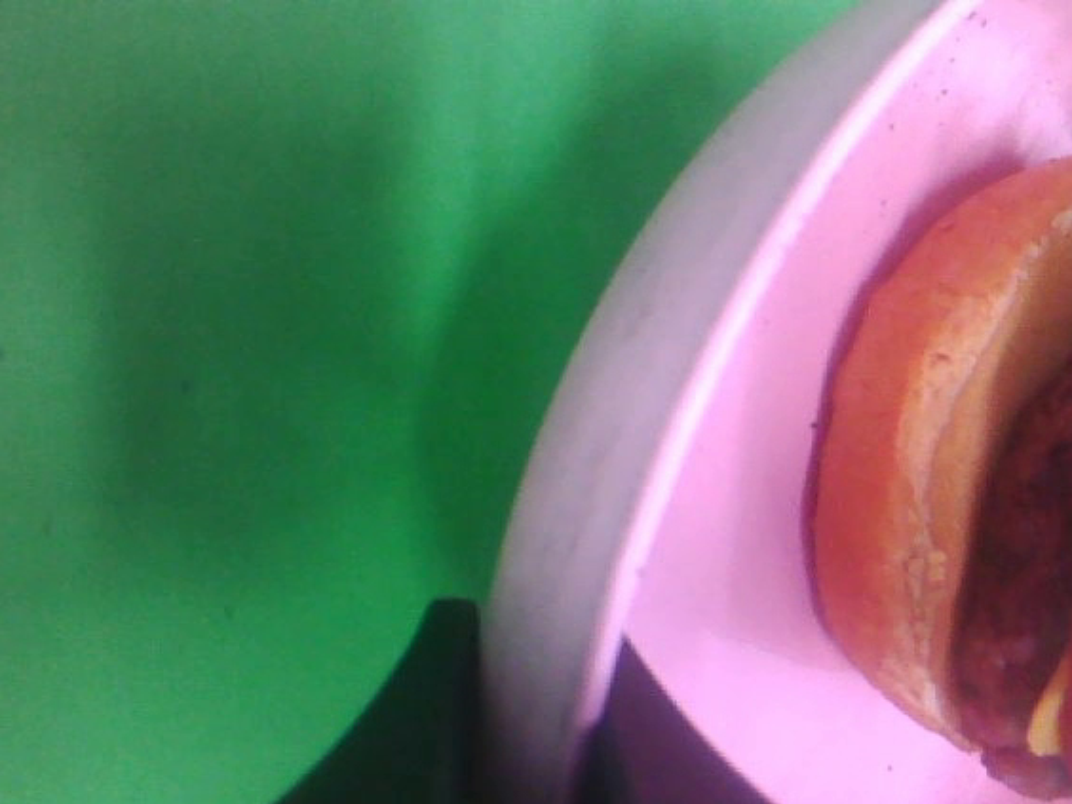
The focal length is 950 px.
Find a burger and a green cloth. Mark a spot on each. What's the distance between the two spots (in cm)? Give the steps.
Burger: pixel (966, 508), depth ≈ 13.3 cm
Green cloth: pixel (257, 265), depth ≈ 14.6 cm
Gap in the image plane ≈ 10.8 cm
Depth gap = 14.6 - 13.3 = 1.3 cm
Straight-line distance = √(gap in the image plane² + depth gap²) = √(10.8² + 1.3²) = 10.9 cm
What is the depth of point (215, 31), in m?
0.14
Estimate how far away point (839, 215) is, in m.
0.14
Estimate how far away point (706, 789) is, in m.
0.08
